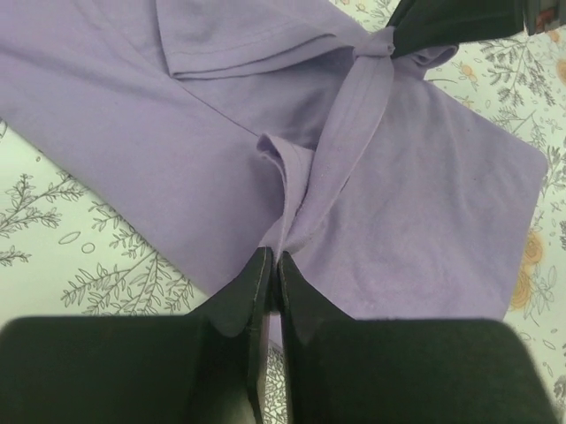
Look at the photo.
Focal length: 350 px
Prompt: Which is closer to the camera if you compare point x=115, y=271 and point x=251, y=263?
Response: Point x=251, y=263 is the nearer one.

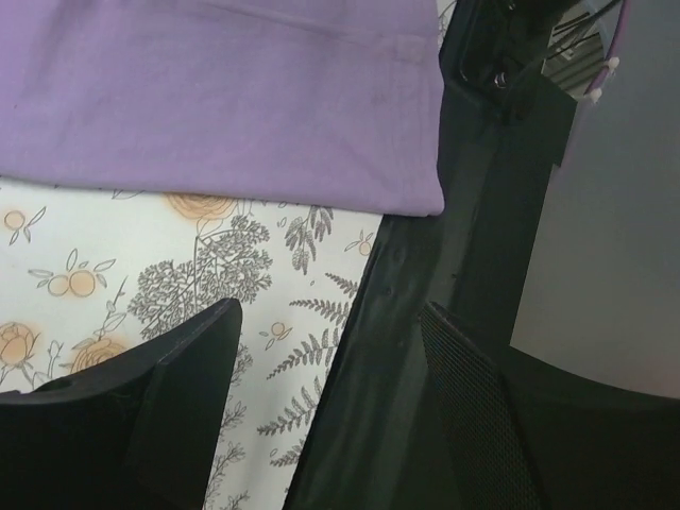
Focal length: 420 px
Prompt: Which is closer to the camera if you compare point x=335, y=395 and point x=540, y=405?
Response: Point x=540, y=405 is the nearer one.

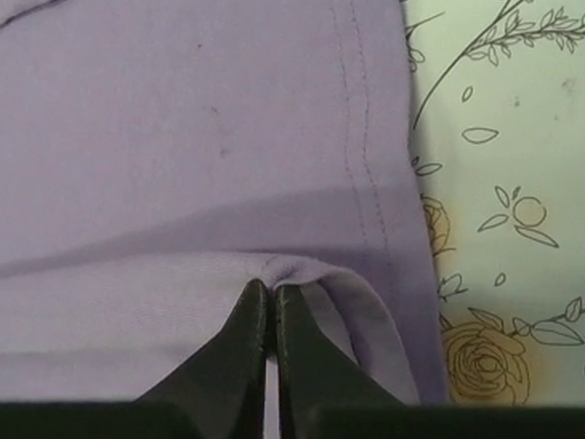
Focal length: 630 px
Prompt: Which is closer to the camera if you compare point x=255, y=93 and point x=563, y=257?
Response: Point x=563, y=257 is the nearer one.

